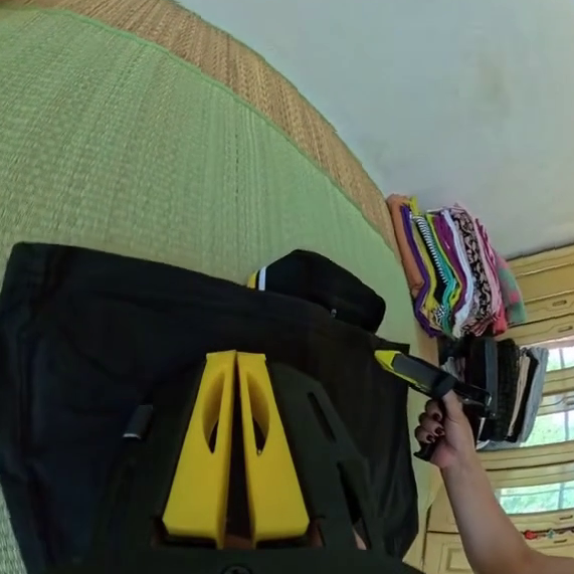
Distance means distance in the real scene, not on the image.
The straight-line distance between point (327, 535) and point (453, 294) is 90 cm.
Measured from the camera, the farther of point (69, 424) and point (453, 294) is point (453, 294).
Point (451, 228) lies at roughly 85 cm from the camera.
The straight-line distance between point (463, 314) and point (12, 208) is 97 cm.
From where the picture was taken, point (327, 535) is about 5 cm away.
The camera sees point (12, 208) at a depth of 11 cm.
